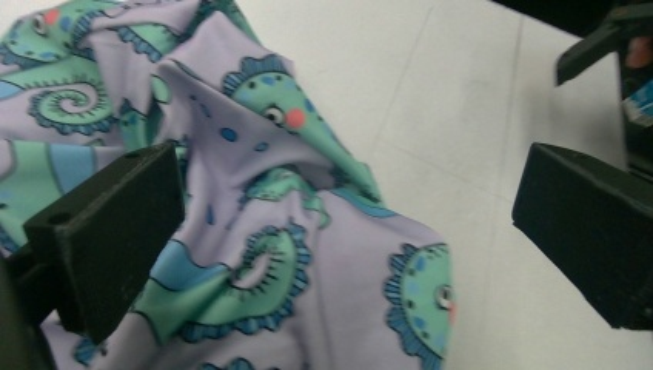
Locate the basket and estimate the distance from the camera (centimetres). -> I can't see the basket here.
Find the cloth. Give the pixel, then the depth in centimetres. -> (285,232), 11 cm
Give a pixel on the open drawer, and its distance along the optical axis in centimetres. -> I can't find the open drawer in this picture.
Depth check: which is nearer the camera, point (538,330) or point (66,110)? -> Point (66,110), I think.
